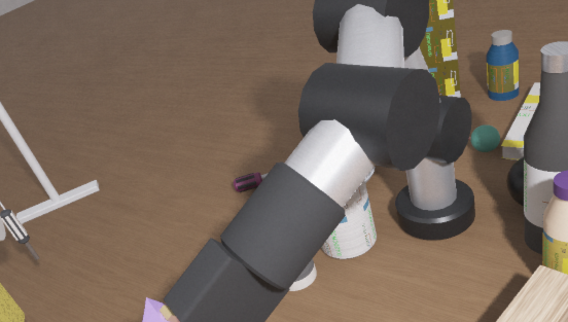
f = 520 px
How much farther the point at x=255, y=12 is than the point at x=527, y=250 from the camera: 45.8 inches.
Looking through the camera, the point at x=536, y=164 is about 20.8 inches away.
Relative to the camera, the point at x=450, y=212 sits at a depth of 24.8 inches.
Of the point at x=520, y=194 and the point at x=551, y=62, the one in front from the camera's view is the point at x=551, y=62.
From the viewpoint of this photo, the bottle @ x=566, y=223 is 18.8 inches away.
In this image, the depth of the point at x=541, y=180 is roughly 21.0 inches.
The actual distance between the point at x=450, y=212 and the bottle @ x=566, y=223 is close to 6.5 inches.
